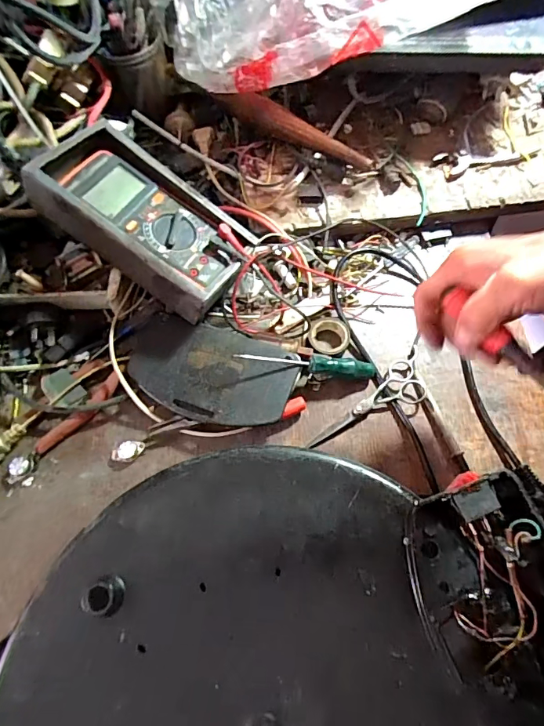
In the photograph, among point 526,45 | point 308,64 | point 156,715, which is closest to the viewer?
point 156,715

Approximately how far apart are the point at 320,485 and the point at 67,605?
0.185m

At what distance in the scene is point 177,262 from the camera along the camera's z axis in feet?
1.421

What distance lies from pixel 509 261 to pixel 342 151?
27.5cm

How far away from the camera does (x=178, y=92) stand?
581mm

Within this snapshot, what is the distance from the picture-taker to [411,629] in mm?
277

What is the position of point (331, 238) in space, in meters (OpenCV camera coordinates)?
(0.070, -0.147, 0.521)

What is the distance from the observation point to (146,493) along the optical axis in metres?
0.316

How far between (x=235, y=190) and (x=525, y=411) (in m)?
0.409

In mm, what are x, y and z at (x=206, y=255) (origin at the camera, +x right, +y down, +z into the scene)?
(-66, -109, 446)

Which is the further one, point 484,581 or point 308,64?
point 308,64

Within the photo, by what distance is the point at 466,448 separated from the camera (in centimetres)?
43.4

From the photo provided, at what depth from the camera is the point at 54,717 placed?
10.66 inches

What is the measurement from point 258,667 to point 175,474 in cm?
13.3

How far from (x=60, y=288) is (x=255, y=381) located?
0.724 feet

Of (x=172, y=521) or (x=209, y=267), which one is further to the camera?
(x=209, y=267)

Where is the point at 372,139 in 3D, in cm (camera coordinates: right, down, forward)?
(12.5, -27.9, 54.8)

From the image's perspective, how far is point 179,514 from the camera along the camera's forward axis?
0.310m

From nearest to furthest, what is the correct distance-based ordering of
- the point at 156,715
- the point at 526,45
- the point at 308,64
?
the point at 156,715, the point at 308,64, the point at 526,45

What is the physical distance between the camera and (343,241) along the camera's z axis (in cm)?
51.3

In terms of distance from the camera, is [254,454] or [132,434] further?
[132,434]

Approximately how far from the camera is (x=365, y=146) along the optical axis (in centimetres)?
53.9

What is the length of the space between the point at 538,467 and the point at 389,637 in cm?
24.8
